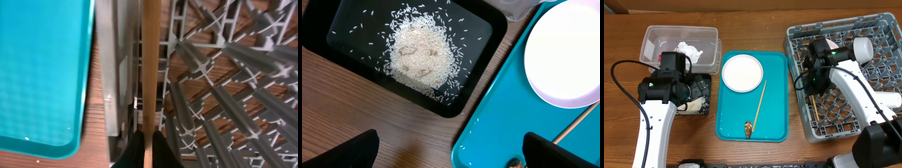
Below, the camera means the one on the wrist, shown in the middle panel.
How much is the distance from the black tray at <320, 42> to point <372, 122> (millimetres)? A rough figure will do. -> Roughly 160mm in a straight line.
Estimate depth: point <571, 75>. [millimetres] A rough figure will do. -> I'd estimate 279mm.
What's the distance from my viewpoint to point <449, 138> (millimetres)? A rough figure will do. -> Point <449, 138> sits about 297mm away.
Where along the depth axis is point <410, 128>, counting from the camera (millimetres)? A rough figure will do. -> The depth is 290mm.
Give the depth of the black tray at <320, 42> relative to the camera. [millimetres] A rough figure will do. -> About 250mm.
